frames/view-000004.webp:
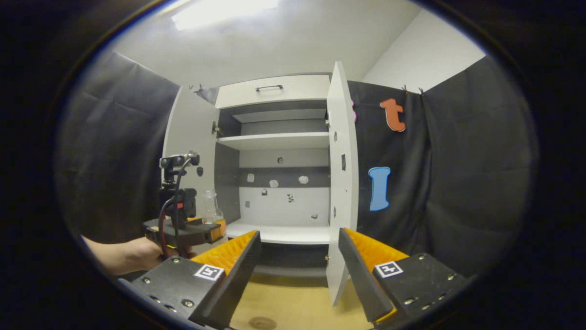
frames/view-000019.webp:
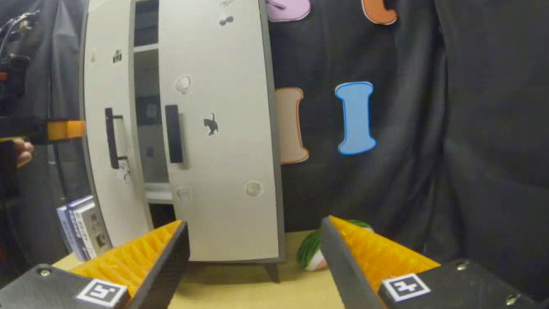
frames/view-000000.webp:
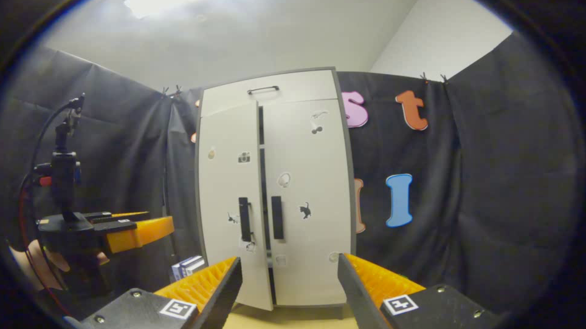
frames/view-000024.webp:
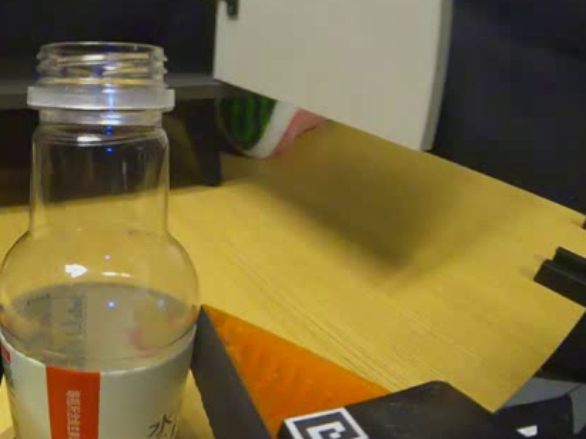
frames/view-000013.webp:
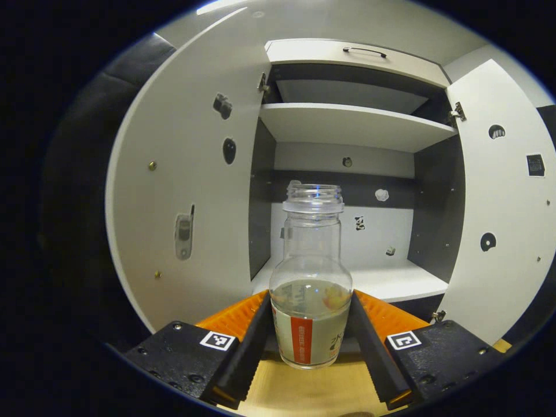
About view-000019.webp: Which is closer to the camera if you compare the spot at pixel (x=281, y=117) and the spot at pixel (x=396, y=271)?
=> the spot at pixel (x=396, y=271)
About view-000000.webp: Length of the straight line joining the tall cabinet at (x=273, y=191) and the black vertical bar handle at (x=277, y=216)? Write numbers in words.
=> eighty-seven millimetres
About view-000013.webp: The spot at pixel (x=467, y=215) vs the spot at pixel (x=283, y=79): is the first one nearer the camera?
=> yes
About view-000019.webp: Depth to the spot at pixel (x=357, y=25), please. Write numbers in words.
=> eight hundred ninety-eight millimetres
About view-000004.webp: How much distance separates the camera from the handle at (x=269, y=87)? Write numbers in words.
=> five hundred eighty millimetres
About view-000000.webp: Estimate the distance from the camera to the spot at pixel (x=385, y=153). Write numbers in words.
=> nine hundred twenty millimetres
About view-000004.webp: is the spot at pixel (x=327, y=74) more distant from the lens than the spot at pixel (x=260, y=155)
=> no
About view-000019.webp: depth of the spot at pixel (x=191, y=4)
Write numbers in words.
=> five hundred twenty-four millimetres
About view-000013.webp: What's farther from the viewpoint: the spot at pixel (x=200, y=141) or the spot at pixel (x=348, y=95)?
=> the spot at pixel (x=348, y=95)
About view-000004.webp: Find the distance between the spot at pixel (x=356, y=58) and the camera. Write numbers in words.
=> one thousand six hundred eighty-seven millimetres
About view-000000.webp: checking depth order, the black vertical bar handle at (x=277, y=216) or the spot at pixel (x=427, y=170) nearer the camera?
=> the black vertical bar handle at (x=277, y=216)
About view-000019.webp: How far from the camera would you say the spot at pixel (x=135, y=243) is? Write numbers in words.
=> one hundred fifteen millimetres
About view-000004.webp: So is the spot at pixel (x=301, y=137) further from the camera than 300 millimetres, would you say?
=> yes
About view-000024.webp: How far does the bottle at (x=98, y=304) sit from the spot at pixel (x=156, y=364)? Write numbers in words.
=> twenty-eight millimetres
